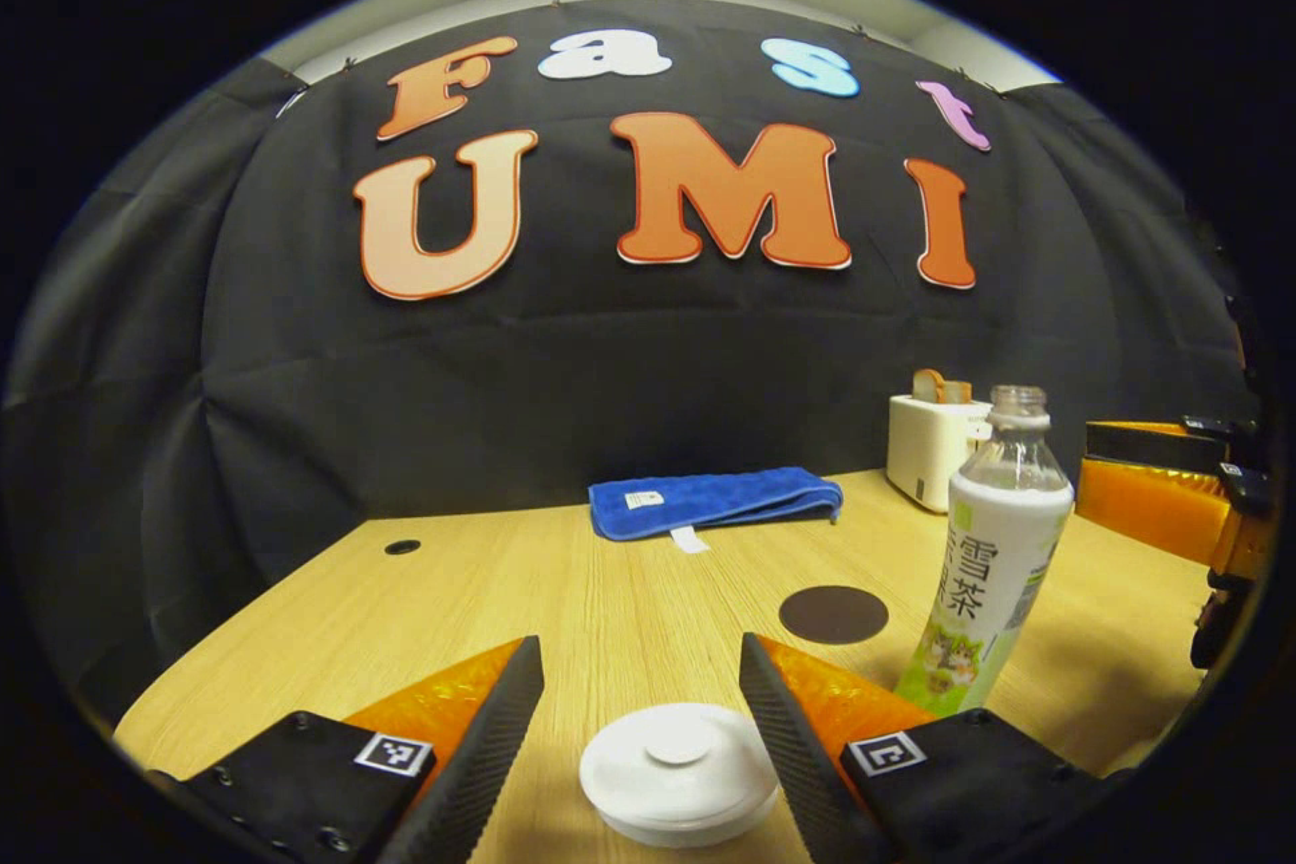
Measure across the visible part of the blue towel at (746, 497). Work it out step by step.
True size ~ 33.9 cm
Edge pixels: (590, 513), (839, 488)
Size in pixels = sqrt((839 - 590)**2 + (513 - 488)**2) = 250 px
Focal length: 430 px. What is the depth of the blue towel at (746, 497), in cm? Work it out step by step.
Depth = focal length * true size / size in pixels = 430 * 33.9 / 250 = 58.3 cm
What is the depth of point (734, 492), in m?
0.573
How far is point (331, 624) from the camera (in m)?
0.309
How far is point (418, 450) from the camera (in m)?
0.603
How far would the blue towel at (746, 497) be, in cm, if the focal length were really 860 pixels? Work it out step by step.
Depth = focal length * true size / size in pixels = 860 * 33.9 / 250 = 116.6 cm
